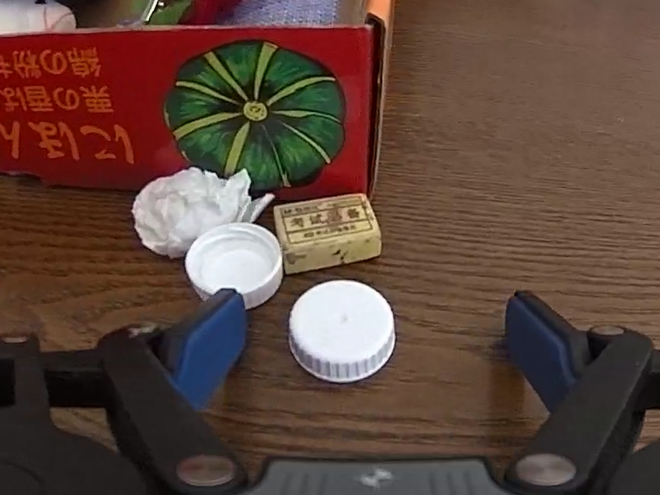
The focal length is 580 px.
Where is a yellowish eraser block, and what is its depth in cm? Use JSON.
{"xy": [328, 233], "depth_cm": 18.1}
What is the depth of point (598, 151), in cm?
23.8
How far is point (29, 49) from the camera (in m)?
0.163
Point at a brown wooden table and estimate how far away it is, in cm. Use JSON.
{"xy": [611, 147], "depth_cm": 23.9}
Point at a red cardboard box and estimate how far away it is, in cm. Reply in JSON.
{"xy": [67, 109], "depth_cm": 18.0}
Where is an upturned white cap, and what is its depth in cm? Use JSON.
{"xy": [234, 268], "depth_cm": 17.0}
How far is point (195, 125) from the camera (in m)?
0.183
